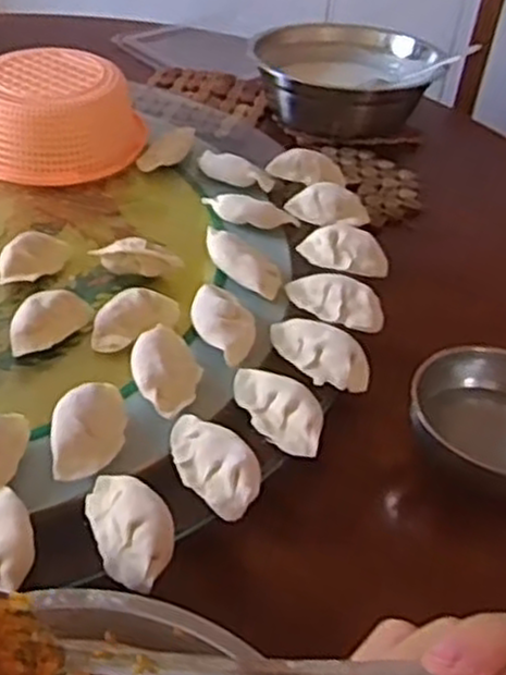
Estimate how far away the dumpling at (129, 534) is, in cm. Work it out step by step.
Opposite edges: (106, 475), (148, 593)
Real size: about 6.7 cm
Size in pixels = sqrt((148 - 106)^2 + (593 - 475)^2) = 125 px
Focal length: about 810 px
Depth = focal length * real size / size in pixels = 810 * 6.7 / 125 = 43.4 cm
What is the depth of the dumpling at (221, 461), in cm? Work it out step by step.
Opposite edges: (173, 424), (254, 500)
Real size: about 6.4 cm
Size in pixels = sqrt((254 - 173)^2 + (500 - 424)^2) = 111 px
Depth = focal length * real size / size in pixels = 810 * 6.4 / 111 = 46.7 cm
